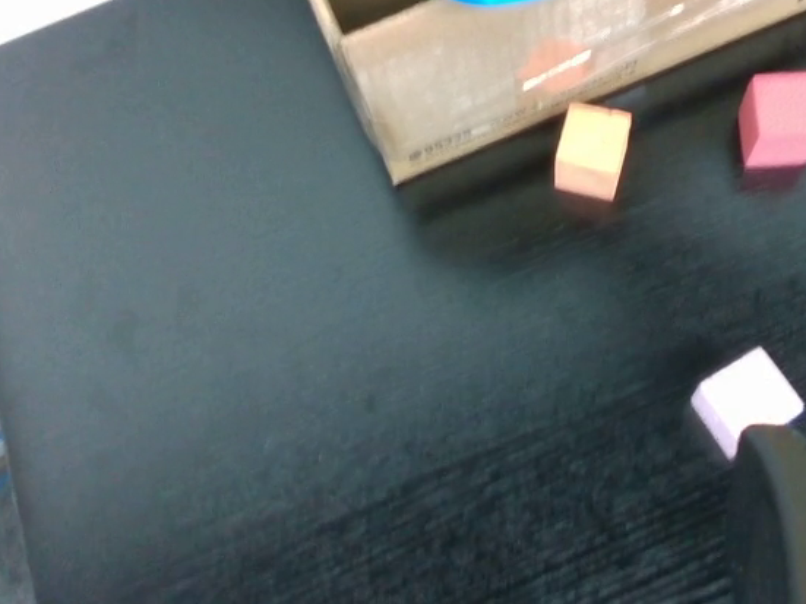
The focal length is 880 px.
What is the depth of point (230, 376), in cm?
51.2
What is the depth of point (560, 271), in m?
0.512
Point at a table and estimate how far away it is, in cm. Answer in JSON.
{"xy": [212, 313], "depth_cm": 52.8}
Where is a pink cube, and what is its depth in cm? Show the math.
Pixel: (783, 120)
Edges: (780, 74), (785, 167)
Apparent size = √((785 − 780)² + (167 − 74)²) = 93 px
Real size ≈ 5.4 cm
Distance = focal length × real size ÷ apparent size = 880 × 5.4 ÷ 93 = 51.1 cm
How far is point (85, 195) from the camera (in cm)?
57.0
